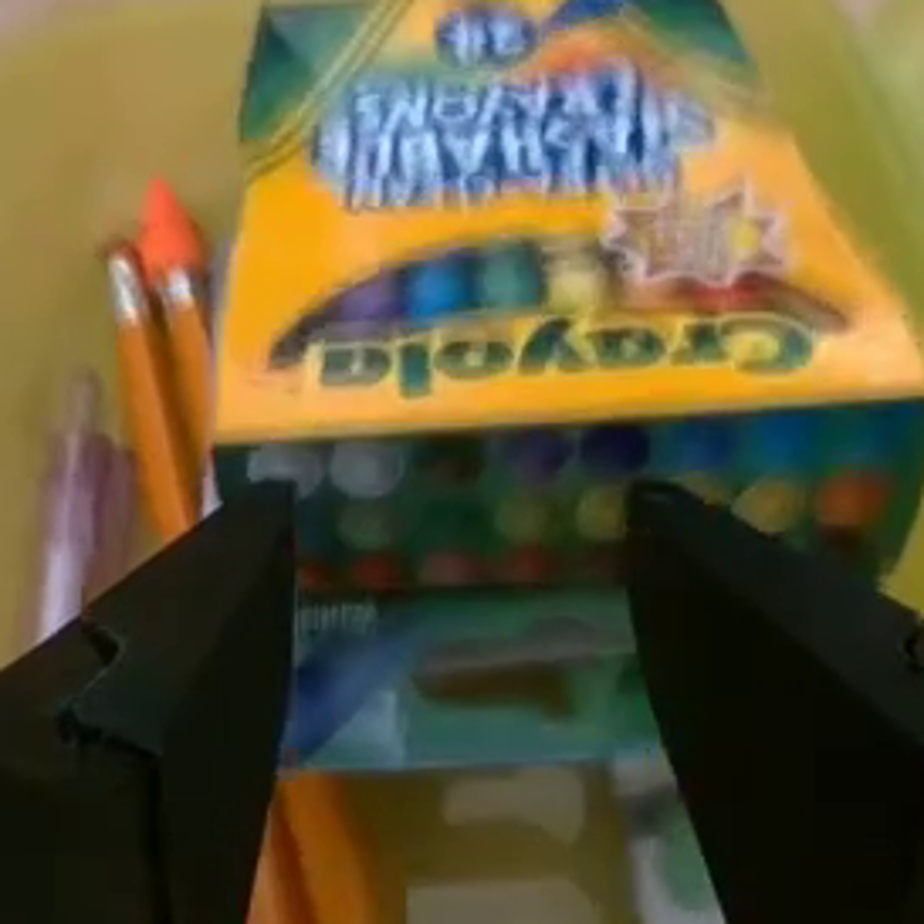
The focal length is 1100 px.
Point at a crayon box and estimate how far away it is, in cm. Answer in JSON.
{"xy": [563, 306], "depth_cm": 11.7}
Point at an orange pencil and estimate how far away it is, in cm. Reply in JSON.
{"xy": [150, 407], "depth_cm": 15.7}
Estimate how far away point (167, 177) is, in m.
0.20
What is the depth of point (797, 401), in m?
0.11
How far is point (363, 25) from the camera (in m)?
0.15
